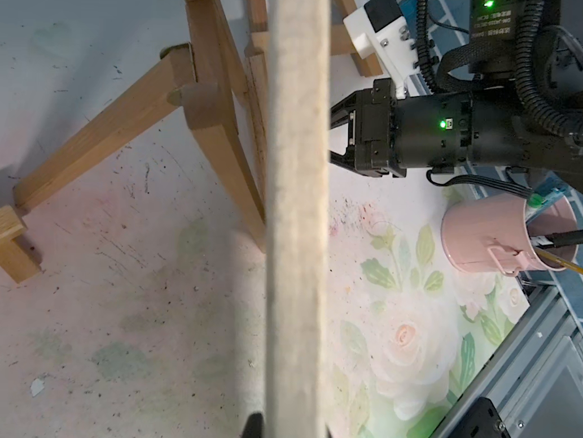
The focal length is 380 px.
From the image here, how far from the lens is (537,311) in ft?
1.902

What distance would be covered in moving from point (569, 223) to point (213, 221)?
0.425 metres

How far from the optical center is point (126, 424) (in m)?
0.339

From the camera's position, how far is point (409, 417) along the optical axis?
0.466m

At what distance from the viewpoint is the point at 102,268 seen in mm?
344

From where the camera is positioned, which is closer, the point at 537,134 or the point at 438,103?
the point at 537,134

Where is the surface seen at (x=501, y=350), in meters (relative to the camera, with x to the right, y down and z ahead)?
(0.293, 0.172, 0.545)

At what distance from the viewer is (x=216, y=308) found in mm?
383

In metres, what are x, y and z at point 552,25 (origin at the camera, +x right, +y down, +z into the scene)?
(0.164, -0.114, 0.237)

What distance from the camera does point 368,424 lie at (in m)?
0.440

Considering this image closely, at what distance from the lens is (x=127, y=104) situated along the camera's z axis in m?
0.210

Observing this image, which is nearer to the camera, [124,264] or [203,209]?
[124,264]

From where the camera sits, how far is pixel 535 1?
0.231m

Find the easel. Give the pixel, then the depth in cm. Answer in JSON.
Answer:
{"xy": [204, 26], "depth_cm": 18.8}

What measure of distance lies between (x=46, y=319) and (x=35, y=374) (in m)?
0.041

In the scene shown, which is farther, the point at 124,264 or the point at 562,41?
the point at 124,264

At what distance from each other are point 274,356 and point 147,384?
0.335 m

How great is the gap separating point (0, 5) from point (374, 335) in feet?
1.619
